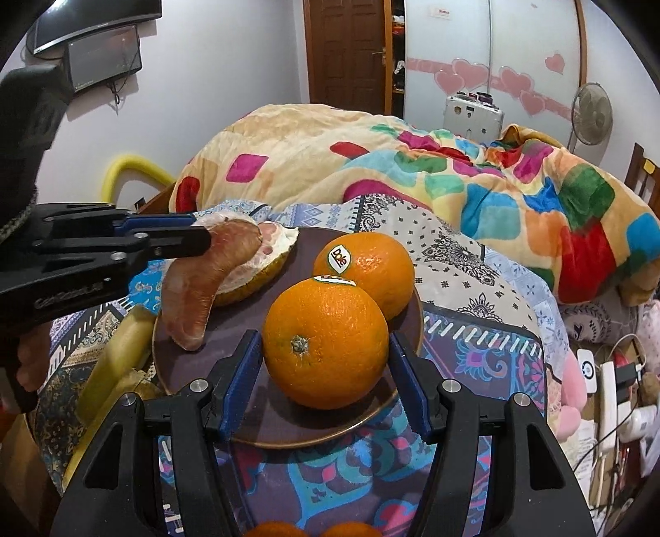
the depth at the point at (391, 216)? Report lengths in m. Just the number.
0.329
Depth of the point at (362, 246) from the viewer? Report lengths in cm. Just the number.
14.9
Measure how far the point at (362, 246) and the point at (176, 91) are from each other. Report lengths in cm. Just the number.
155.7
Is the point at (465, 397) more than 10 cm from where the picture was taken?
no
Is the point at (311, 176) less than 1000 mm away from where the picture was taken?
yes
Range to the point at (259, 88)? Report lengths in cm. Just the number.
162.6
